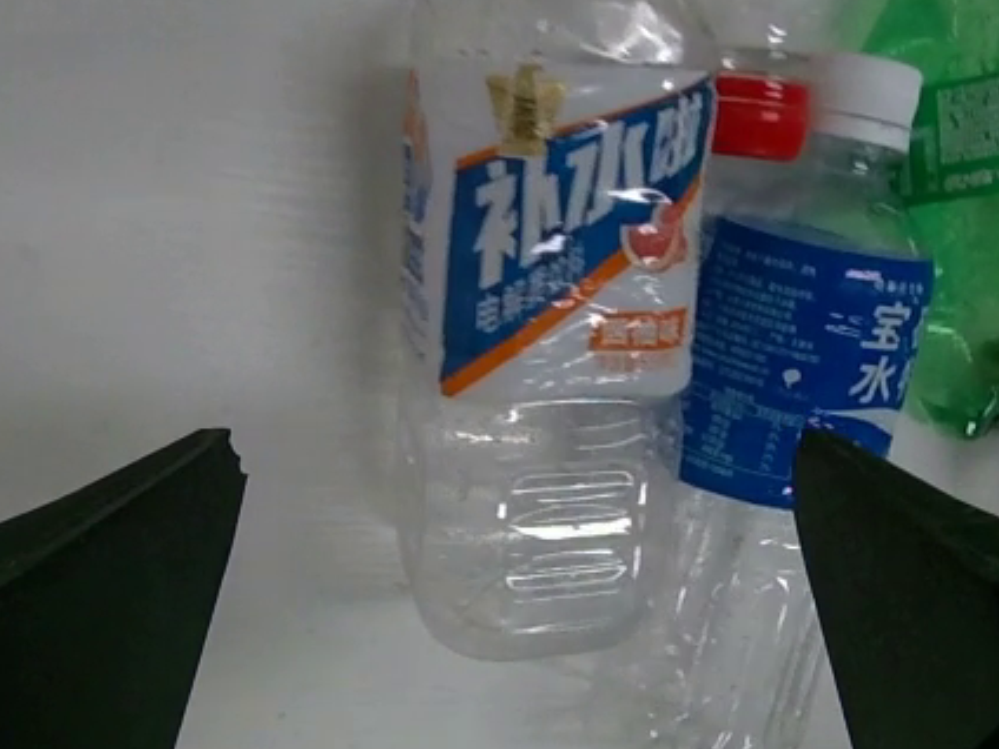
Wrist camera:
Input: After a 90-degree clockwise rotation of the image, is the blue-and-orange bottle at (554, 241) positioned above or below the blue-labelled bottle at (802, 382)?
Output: Above
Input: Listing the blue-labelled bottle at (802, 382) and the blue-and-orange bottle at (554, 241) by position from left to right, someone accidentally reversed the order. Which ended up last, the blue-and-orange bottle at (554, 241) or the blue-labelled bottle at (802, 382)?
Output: The blue-and-orange bottle
